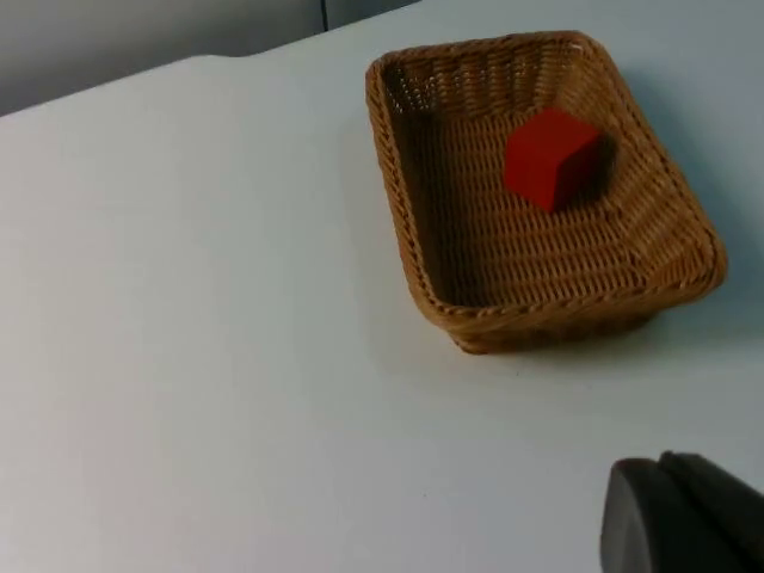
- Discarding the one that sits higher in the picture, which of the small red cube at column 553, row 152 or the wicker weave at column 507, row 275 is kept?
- the wicker weave
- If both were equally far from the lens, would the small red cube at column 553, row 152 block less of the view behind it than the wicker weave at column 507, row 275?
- yes
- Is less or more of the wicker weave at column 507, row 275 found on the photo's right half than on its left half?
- more
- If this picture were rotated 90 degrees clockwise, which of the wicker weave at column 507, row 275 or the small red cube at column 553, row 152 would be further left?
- the wicker weave
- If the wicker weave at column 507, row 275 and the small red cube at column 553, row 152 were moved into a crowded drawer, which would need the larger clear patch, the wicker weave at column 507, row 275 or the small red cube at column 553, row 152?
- the wicker weave
